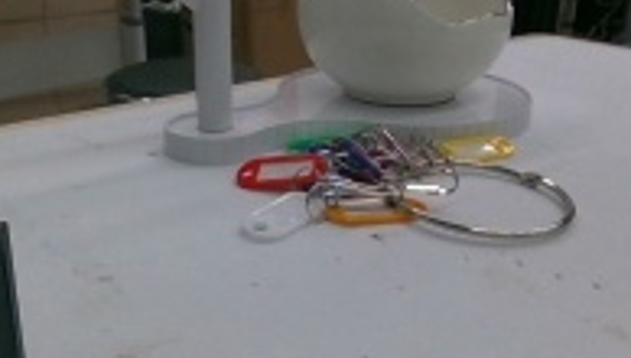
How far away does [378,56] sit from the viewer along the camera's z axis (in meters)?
0.42

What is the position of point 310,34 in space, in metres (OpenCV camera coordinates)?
(-0.004, -0.090, 0.447)

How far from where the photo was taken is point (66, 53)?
75.38 inches

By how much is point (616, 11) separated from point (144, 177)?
3690mm

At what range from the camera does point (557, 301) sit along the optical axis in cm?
26.0

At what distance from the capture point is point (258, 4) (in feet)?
7.33

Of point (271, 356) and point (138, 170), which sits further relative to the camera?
point (138, 170)

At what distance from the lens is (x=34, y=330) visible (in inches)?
9.12

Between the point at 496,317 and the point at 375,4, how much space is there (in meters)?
0.22

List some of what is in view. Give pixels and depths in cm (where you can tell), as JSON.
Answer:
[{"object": "metal ring", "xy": [411, 183]}, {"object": "white egg-shaped bowl", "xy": [401, 11], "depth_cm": 40.5}]

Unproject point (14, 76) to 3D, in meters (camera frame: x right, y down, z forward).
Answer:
(-0.789, -0.267, 1.828)

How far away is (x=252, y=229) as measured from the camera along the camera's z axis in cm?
30.8

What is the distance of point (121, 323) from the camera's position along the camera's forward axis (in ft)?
0.78

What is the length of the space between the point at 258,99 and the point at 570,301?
0.942 ft

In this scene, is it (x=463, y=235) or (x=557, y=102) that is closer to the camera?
(x=463, y=235)

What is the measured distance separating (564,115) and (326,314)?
30.7 cm

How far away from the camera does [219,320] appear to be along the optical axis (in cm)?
24.1

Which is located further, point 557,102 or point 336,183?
point 557,102
